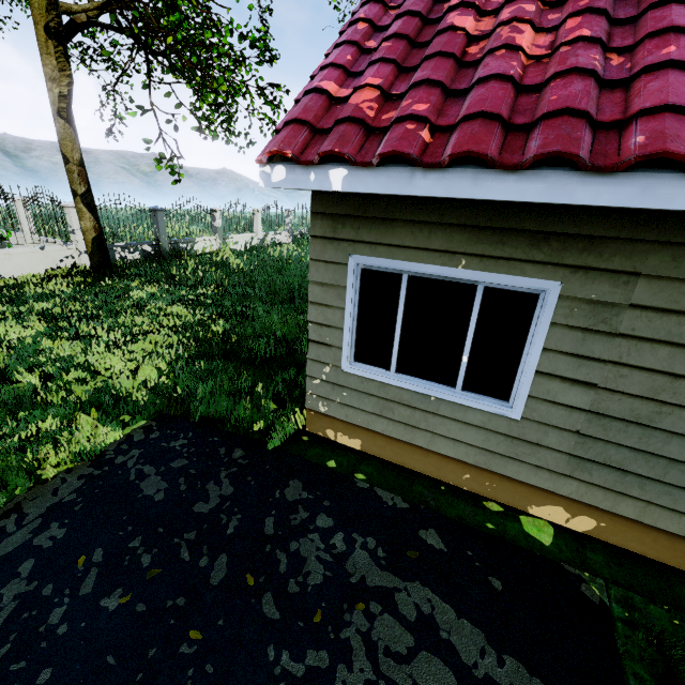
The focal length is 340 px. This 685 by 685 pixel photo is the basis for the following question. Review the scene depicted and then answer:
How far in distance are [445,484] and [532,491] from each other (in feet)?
3.21

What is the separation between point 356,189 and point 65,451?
4516 mm

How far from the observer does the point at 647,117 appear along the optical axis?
86.1 inches

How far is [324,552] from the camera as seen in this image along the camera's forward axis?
3.14 meters

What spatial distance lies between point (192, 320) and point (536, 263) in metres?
7.38

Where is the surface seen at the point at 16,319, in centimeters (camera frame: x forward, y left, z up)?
(745, 709, 50)

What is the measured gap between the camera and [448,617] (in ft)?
8.89

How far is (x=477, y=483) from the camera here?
391 cm

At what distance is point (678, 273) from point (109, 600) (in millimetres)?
5032

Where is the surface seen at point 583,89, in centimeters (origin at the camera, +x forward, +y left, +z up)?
(243, -171, 180)

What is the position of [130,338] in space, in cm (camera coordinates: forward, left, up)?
(686, 425, 8)

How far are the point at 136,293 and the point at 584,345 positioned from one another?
34.3 feet

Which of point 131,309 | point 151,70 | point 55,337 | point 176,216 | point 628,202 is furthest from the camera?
point 176,216

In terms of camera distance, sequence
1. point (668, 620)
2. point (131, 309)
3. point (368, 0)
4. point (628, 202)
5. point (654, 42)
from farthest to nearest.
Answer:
point (131, 309), point (368, 0), point (668, 620), point (654, 42), point (628, 202)

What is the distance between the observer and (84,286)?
9.97m

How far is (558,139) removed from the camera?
7.38 ft

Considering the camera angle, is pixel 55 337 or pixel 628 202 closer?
pixel 628 202

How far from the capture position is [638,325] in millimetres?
2777

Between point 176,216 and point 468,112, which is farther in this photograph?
point 176,216

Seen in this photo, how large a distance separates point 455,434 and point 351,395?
1285 mm

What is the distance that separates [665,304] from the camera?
2658 mm

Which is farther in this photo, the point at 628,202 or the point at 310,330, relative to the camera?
the point at 310,330

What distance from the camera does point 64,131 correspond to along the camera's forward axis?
932 cm
